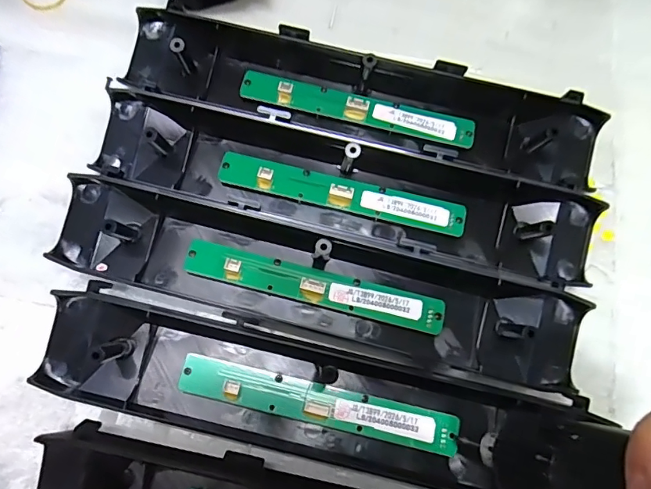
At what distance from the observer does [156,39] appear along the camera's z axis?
280 mm

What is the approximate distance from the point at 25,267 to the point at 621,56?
1.269 feet

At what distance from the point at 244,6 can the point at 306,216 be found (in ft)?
0.470

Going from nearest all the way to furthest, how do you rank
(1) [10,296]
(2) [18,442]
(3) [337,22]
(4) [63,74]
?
1. (2) [18,442]
2. (1) [10,296]
3. (4) [63,74]
4. (3) [337,22]

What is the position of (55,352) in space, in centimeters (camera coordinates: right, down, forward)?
(-13.6, 5.4, 22.4)

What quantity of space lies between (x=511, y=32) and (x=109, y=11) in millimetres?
258

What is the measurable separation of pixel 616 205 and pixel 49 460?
0.330 meters

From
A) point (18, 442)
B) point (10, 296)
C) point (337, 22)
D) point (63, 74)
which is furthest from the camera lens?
point (337, 22)

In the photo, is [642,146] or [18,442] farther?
[642,146]

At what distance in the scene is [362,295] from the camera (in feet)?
0.805

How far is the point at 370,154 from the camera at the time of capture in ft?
0.891

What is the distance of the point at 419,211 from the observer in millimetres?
262

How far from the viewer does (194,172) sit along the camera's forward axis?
26.1 centimetres

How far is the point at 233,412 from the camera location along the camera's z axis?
226mm

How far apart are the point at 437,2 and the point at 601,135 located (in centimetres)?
13.5

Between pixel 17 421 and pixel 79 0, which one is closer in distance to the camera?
pixel 17 421

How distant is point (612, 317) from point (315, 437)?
0.175 metres

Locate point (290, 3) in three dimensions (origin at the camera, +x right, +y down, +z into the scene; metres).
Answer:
(-0.023, -0.157, 0.307)

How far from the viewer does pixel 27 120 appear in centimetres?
26.7

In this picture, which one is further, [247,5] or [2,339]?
[247,5]

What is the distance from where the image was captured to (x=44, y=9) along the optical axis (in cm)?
29.1

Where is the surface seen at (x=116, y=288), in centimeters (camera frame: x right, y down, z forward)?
(-11.4, 2.4, 24.5)

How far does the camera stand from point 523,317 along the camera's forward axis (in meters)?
0.252
